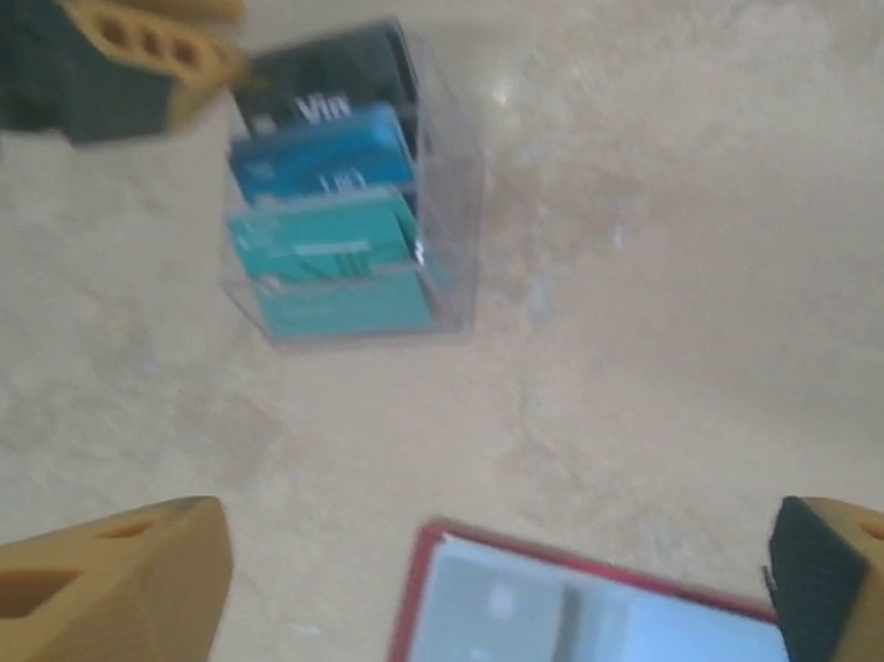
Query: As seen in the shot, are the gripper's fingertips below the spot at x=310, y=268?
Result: Yes.
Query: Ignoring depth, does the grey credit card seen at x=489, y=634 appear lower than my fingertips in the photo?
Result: Yes.
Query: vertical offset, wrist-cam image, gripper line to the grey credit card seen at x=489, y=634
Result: 15.4 cm down relative to the gripper axis.
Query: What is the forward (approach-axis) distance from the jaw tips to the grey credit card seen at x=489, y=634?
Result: Something like 9.6 cm.
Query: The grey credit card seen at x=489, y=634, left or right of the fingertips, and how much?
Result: About 0.5 cm to the left.
